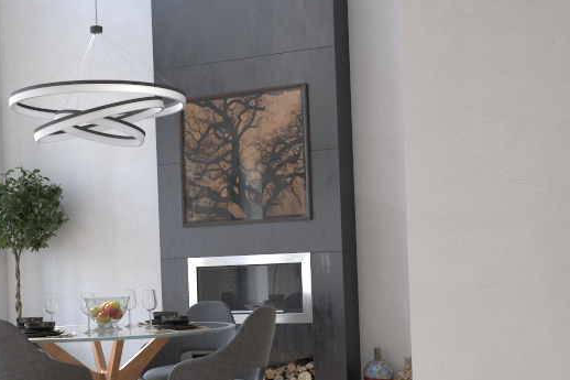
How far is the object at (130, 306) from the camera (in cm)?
586.7
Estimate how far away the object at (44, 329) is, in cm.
513.7
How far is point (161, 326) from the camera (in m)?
6.023
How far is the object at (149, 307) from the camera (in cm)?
555.3
